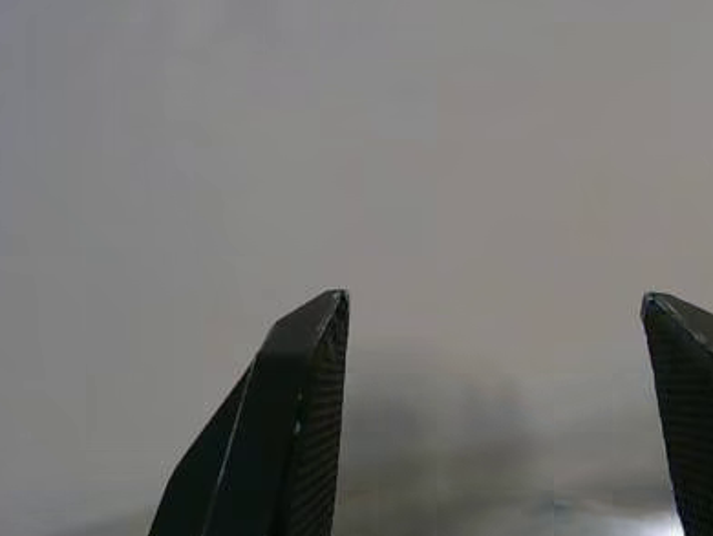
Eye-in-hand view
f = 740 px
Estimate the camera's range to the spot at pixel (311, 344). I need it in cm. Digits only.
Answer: 8.9
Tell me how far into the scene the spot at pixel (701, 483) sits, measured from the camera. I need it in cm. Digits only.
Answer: 8.6
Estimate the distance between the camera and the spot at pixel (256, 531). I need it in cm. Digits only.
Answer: 7.1
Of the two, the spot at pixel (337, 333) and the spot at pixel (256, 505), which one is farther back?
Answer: spot at pixel (337, 333)
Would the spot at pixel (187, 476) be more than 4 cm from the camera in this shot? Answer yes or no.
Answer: Yes.
